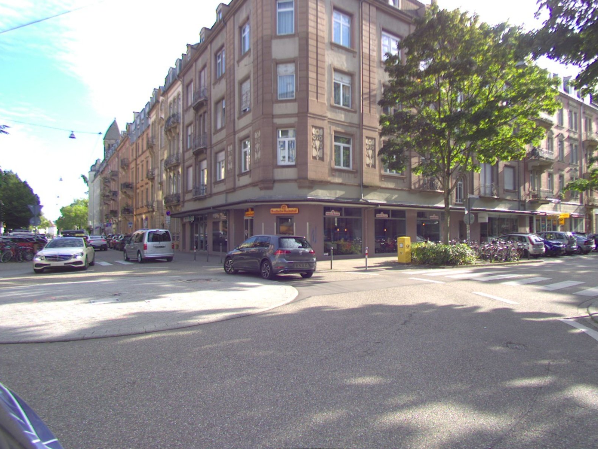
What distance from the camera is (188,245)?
3162cm

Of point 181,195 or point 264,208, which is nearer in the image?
point 264,208

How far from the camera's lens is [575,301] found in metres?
8.71

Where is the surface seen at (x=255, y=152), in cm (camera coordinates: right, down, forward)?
(-248, -398, 2127)

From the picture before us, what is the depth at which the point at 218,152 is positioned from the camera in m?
26.5

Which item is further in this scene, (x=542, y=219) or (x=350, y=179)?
(x=542, y=219)

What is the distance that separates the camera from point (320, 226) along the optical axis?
2016 centimetres

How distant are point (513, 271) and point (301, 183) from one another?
1080cm

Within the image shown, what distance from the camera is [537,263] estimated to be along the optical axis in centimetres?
1994

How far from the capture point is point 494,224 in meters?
34.6

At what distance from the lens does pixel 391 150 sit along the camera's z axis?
17.9 meters

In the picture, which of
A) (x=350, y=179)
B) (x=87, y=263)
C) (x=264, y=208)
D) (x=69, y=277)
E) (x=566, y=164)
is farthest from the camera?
(x=566, y=164)

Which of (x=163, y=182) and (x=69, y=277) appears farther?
(x=163, y=182)

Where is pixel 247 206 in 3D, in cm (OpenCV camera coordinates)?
(-279, -96, 2050)

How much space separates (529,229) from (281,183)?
24957mm

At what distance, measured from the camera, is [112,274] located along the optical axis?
1543 centimetres

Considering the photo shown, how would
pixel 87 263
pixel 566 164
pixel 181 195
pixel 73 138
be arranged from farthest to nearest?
pixel 566 164, pixel 181 195, pixel 73 138, pixel 87 263

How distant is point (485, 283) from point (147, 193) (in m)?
43.6

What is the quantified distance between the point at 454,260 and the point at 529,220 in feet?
65.0

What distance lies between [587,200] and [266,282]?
43950 mm

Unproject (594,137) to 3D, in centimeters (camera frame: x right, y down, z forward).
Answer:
(3267, -940, 3978)

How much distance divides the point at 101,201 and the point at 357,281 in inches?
3172

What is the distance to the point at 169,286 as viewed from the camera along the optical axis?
33.2 feet
